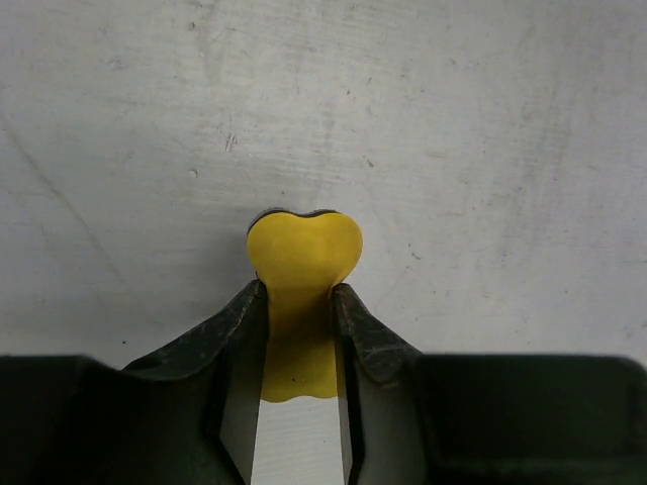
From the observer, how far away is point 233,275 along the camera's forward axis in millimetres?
182

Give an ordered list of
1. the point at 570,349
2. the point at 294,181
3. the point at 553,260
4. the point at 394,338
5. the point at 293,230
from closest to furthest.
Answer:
the point at 394,338 < the point at 293,230 < the point at 294,181 < the point at 553,260 < the point at 570,349

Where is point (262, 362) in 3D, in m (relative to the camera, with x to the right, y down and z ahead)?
(-0.017, 0.037, 0.125)

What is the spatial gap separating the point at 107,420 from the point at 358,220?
16.5 cm

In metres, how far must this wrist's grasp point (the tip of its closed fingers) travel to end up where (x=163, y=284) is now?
0.065

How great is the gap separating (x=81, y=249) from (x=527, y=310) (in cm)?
25.1

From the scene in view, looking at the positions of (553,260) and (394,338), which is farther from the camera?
(553,260)

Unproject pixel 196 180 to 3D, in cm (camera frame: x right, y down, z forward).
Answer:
(-5.0, -2.8, 16.6)

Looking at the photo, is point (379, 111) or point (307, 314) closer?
point (307, 314)

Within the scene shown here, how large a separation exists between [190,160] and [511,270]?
0.192 m

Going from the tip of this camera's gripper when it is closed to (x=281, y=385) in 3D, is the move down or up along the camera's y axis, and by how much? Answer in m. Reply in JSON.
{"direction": "down", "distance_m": 0.036}

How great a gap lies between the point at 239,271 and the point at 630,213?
259 mm

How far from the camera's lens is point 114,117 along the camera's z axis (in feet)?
0.495

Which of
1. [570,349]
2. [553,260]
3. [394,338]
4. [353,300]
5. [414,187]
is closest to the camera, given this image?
[394,338]

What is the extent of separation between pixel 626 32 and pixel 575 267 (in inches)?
5.46

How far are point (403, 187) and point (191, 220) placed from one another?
0.340 feet

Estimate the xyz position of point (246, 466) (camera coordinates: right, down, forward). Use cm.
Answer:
(-1.7, 5.5, 9.9)

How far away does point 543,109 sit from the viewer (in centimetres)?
21.7

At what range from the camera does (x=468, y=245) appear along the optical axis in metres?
0.223

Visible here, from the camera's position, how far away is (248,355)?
0.098 metres

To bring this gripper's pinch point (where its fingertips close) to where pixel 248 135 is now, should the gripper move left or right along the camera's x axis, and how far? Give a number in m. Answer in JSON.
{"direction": "left", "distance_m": 0.023}

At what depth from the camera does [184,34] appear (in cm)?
15.1

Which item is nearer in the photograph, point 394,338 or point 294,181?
point 394,338

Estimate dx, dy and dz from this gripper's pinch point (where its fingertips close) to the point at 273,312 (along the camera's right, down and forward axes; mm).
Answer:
(-10, 7, -5)

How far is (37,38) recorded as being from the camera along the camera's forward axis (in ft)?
0.450

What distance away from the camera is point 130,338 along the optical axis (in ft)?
0.571

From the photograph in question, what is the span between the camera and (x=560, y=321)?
26.5 cm
